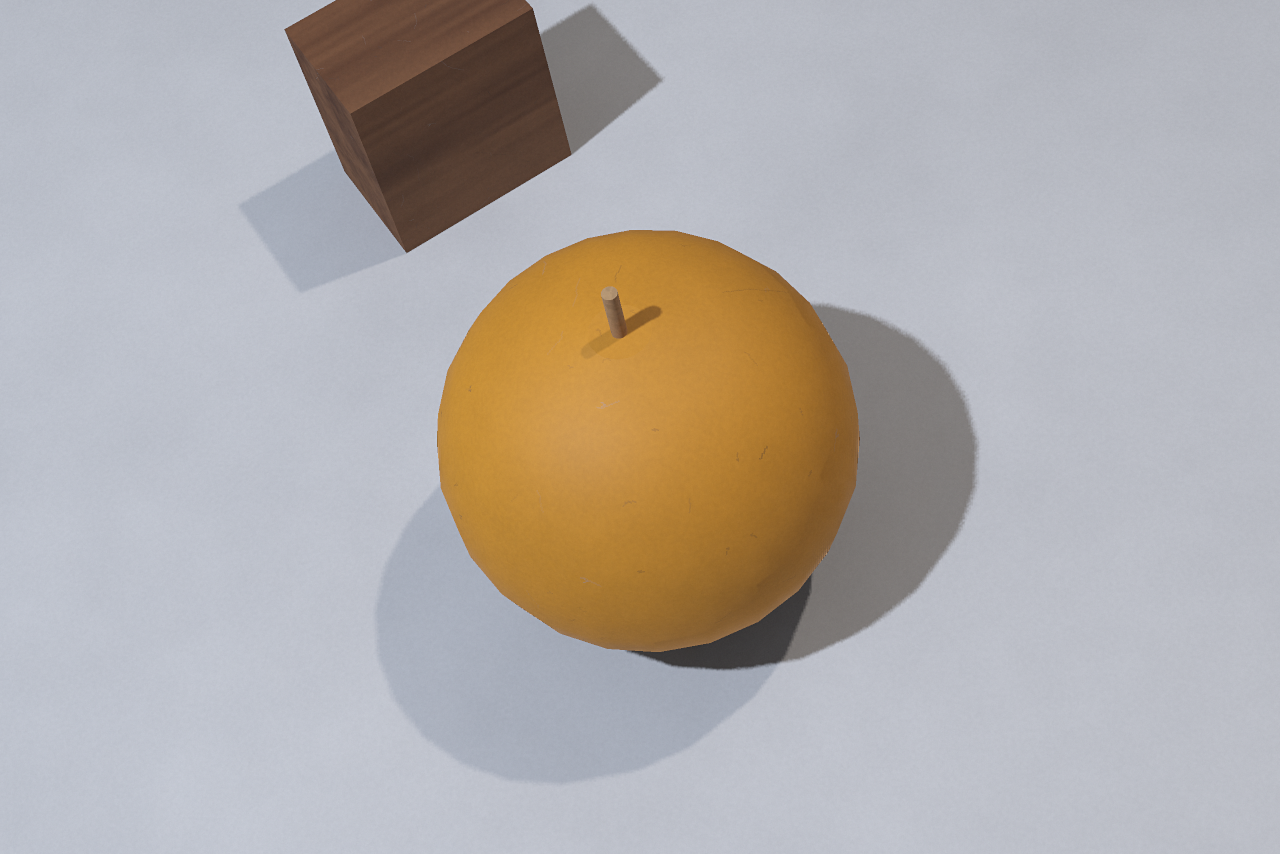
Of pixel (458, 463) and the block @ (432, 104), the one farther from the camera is the block @ (432, 104).
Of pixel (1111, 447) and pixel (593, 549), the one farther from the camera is pixel (1111, 447).
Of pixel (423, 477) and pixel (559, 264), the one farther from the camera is pixel (423, 477).
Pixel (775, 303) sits 30 cm from the camera.
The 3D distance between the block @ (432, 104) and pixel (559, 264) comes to 7 cm.
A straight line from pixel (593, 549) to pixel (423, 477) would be 8 cm long.
